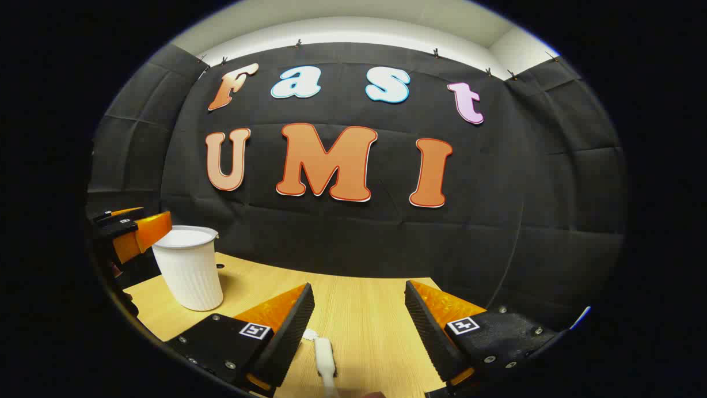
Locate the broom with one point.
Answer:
[325, 359]

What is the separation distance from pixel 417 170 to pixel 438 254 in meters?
0.40

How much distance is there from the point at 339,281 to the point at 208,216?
684 mm

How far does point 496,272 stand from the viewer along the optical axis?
0.67m

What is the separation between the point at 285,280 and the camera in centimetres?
62.0

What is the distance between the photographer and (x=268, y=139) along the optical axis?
647 mm

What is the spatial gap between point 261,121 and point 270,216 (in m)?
0.46

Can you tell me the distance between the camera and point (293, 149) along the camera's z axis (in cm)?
64.1

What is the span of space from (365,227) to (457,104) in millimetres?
755

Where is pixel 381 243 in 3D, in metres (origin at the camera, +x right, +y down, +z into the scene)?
(0.109, 0.192, 0.681)

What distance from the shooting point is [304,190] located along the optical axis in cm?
65.6

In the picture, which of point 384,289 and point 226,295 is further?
point 384,289

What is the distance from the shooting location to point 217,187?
2.145ft

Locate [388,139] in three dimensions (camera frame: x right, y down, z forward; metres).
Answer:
(0.130, -0.254, 0.648)

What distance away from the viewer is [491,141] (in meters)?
0.64

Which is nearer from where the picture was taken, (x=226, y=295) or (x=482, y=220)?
(x=226, y=295)

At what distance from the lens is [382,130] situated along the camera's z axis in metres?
0.65
